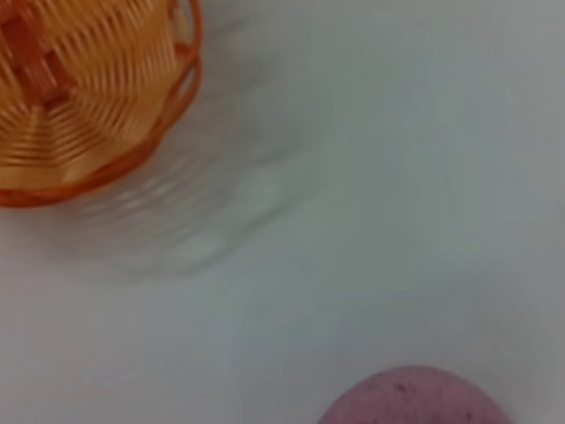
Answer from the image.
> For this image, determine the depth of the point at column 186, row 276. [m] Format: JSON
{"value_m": 0.231}
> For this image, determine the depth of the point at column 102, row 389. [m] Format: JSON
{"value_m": 0.215}
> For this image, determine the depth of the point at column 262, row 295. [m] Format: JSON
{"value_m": 0.230}
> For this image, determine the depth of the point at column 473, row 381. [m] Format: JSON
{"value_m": 0.224}
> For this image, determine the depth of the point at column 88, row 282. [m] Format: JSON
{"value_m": 0.228}
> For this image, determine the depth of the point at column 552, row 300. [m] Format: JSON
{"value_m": 0.237}
